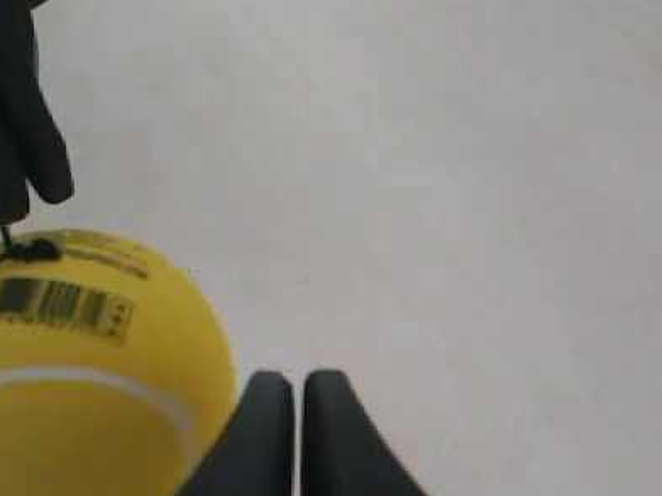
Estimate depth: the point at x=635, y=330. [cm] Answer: 31.5 cm
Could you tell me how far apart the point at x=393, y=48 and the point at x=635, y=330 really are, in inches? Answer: 10.7 in
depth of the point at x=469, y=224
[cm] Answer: 37.5 cm
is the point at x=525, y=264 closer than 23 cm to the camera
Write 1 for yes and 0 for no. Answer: 0
